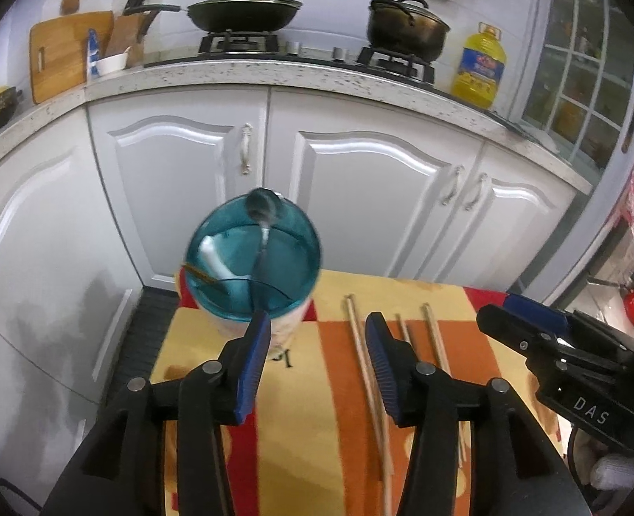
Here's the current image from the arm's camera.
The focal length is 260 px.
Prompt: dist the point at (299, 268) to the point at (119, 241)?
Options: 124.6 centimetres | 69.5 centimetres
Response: 69.5 centimetres

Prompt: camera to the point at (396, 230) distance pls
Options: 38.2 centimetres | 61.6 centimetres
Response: 61.6 centimetres

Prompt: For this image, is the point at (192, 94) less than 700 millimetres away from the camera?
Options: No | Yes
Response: Yes

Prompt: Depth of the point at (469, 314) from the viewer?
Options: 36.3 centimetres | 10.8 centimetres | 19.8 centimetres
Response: 36.3 centimetres

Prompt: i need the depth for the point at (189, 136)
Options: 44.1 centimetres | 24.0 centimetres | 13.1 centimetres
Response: 44.1 centimetres

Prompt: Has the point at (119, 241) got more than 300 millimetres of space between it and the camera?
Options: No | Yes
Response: Yes

